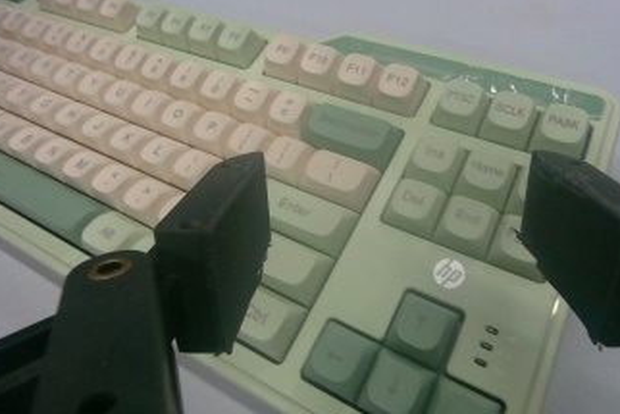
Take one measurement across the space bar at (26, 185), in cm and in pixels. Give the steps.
Physical span ≈ 1.8 cm
Edges: (15, 209), (35, 170)
Span in pixels = √((35 - 15)² + (209 - 170)²) = 44 px
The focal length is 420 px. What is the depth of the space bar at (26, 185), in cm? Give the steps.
Distance from the camera = focal length · physical span / span in pixels = 420 · 1.8 / 44 = 17.2 cm
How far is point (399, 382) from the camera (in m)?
0.116
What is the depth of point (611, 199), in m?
0.076
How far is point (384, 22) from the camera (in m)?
0.252
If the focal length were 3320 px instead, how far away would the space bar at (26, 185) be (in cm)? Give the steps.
Distance from the camera = focal length · physical span / span in pixels = 3320 · 1.8 / 44 = 135.8 cm
